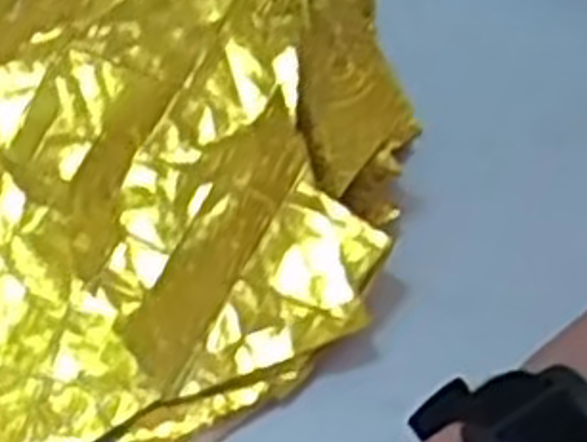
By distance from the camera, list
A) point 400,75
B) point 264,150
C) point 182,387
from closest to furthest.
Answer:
point 182,387 < point 264,150 < point 400,75

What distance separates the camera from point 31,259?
0.462 m

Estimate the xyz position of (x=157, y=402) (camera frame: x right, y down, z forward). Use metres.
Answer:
(-0.044, 0.059, 0.435)

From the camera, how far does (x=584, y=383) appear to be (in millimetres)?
353

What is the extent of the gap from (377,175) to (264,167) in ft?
0.139

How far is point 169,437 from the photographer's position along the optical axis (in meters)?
0.427

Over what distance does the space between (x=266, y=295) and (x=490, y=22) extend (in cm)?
19.0

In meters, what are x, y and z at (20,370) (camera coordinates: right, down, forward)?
(-0.089, 0.049, 0.441)

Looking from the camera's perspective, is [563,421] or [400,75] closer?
[563,421]

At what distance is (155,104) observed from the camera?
1.617 ft

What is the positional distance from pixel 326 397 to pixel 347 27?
0.173 metres

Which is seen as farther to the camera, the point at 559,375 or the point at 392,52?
the point at 392,52

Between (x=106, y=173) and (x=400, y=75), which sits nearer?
(x=106, y=173)

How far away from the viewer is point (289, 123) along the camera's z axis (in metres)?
0.478

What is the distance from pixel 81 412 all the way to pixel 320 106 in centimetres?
13.8

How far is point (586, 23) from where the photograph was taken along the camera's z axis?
1.845 ft

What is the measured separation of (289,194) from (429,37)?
0.137 metres

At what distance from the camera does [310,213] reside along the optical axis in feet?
1.506

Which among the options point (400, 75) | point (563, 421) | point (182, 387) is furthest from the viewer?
point (400, 75)

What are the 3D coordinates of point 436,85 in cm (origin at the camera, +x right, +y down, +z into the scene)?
(6.0, -5.7, 56.0)

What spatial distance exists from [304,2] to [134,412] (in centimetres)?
19.1

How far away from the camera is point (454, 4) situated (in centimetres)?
57.1

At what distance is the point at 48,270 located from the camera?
1.514 ft
